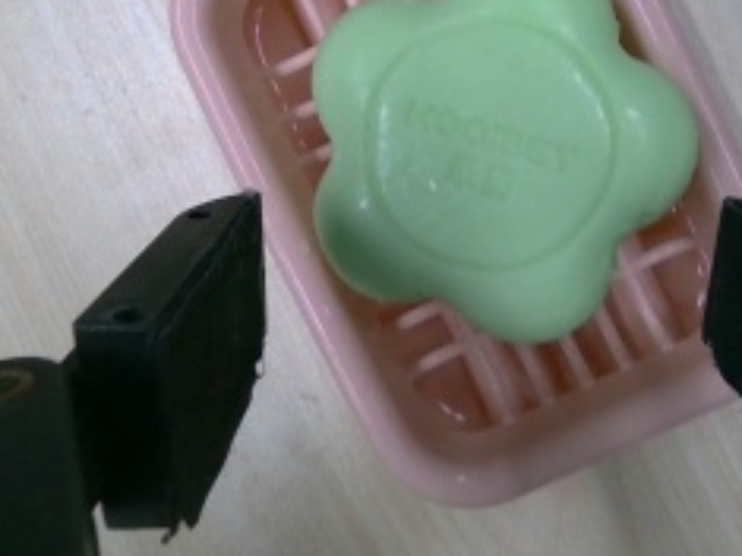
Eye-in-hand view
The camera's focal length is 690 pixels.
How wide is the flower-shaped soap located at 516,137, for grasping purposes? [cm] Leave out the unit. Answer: 5.7
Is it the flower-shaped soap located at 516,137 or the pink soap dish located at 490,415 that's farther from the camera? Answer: pink soap dish
